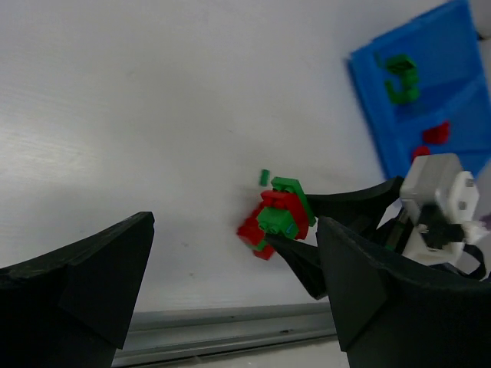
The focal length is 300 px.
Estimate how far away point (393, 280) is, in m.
0.073
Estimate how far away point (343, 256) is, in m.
0.109
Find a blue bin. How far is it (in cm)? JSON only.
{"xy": [439, 40], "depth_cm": 58.3}
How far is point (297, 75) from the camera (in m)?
0.470
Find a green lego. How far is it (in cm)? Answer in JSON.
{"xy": [275, 221], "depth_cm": 29.6}
